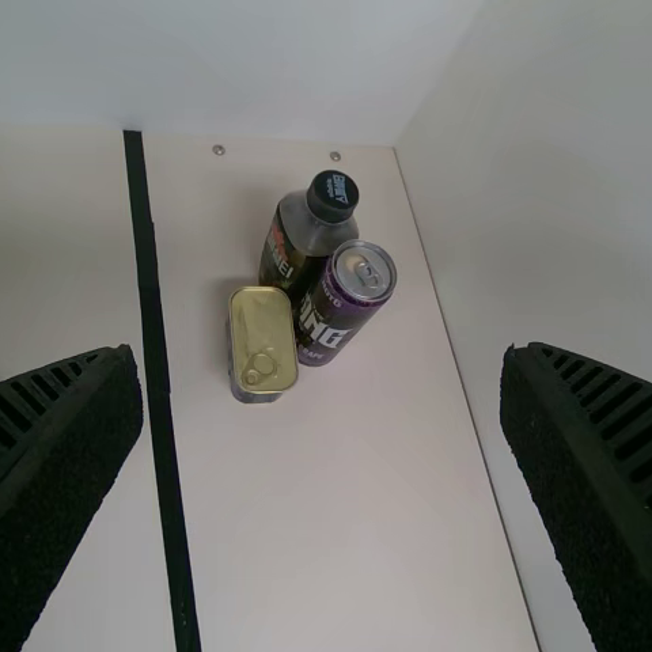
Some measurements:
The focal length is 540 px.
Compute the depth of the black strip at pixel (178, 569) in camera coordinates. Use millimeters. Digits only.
422
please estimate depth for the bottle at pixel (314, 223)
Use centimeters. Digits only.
43.2
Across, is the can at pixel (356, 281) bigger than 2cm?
Yes
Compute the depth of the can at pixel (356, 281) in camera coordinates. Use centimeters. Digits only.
41.0
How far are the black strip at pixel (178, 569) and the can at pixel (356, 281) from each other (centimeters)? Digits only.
26.9
